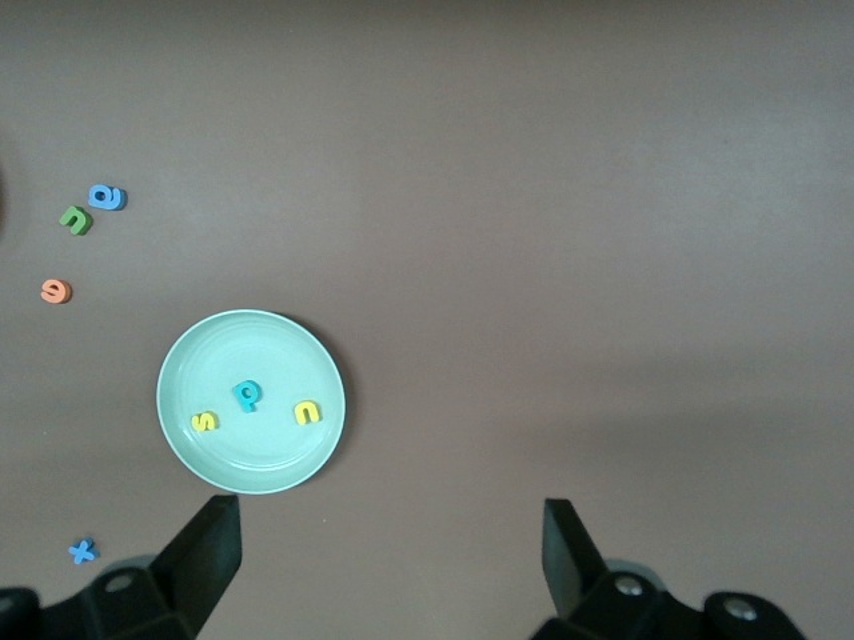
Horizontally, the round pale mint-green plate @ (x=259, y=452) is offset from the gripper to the left.
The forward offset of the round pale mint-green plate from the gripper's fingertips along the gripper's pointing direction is 39.2 cm.
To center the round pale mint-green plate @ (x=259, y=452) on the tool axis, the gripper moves 17.4 cm to the left and 13.0 cm down.
